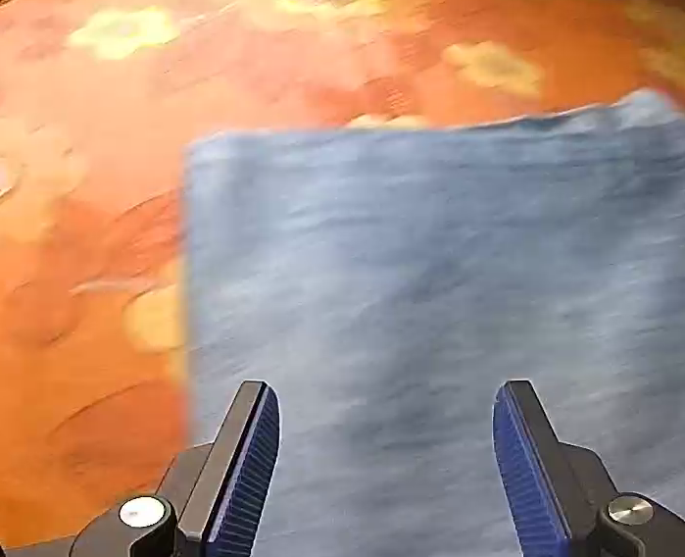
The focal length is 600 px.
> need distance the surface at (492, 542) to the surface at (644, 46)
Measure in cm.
About 44.8 cm.
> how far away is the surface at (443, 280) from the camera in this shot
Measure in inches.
Close to 9.1 in.
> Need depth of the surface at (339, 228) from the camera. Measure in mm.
Somewhere near 243 mm.
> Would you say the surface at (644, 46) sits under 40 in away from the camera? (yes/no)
yes
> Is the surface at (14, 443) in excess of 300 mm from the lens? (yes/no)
no
